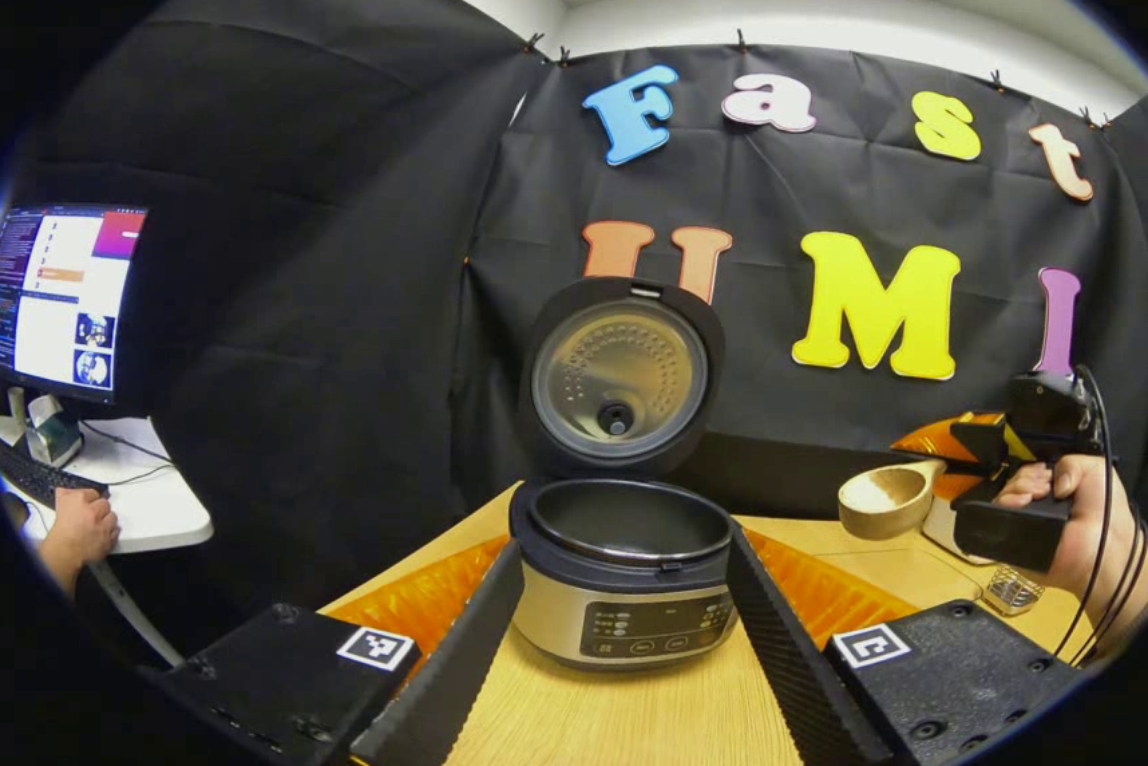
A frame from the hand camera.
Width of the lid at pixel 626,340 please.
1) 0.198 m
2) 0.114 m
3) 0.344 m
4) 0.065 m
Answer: 1
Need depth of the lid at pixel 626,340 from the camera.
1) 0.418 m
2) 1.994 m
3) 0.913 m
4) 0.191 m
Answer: 1
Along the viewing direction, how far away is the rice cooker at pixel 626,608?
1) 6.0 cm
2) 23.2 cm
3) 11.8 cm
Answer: 2
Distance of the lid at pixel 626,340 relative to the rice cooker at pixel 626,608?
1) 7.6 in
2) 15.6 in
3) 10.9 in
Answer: 3
